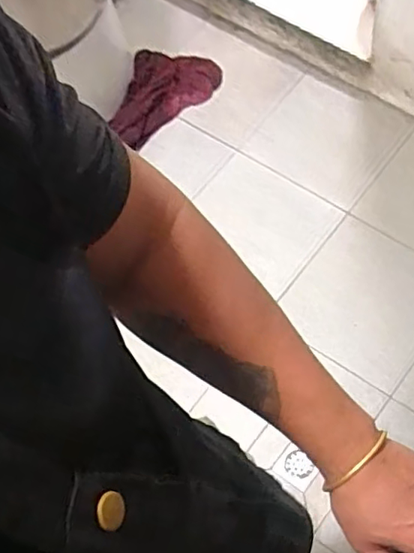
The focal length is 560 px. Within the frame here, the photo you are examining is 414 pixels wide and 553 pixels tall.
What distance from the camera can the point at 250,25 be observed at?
197.3 cm

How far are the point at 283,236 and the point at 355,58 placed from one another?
1.884 ft

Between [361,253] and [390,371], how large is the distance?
0.366m

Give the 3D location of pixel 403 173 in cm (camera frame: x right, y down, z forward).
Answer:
(57.1, -28.4, 165.4)

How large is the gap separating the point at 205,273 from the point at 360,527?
0.222 m

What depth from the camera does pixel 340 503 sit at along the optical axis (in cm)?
40.1

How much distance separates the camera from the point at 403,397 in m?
1.332

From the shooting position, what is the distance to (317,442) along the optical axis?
0.408 m

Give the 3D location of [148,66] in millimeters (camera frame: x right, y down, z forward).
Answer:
(-148, -601, 2011)

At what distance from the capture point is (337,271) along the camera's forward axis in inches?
59.65

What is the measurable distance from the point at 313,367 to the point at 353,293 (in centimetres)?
110.2

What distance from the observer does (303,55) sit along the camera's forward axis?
1.889m

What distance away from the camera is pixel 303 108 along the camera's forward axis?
1.865 metres

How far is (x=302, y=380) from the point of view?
0.410m

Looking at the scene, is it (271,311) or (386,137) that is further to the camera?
(386,137)

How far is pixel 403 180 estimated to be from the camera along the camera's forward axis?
1646mm

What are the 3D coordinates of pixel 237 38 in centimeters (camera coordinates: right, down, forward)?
(12.5, -70.2, 201.7)

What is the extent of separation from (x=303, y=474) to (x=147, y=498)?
725mm

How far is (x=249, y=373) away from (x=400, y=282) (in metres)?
1.179
